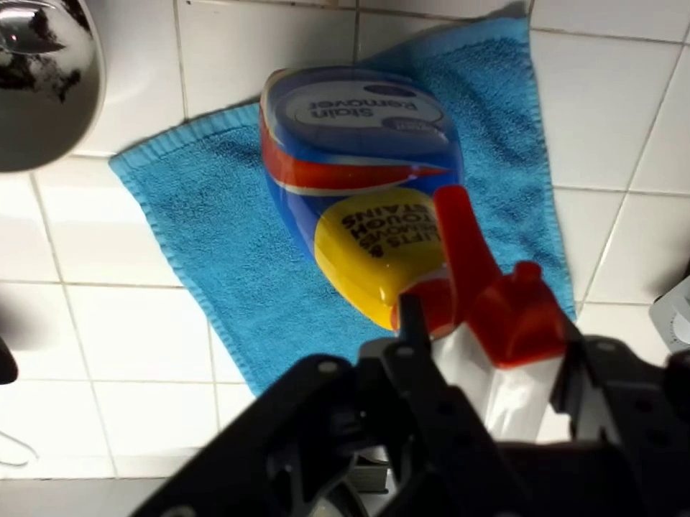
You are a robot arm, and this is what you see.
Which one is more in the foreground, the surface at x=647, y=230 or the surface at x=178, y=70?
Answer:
the surface at x=178, y=70
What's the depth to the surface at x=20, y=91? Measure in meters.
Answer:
0.345m
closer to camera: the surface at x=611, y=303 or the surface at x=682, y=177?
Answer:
the surface at x=682, y=177
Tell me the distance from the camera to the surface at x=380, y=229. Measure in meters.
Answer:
0.207m
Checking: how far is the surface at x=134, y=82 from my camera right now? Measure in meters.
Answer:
0.356m
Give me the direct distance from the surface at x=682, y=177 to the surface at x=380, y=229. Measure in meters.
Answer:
0.318m
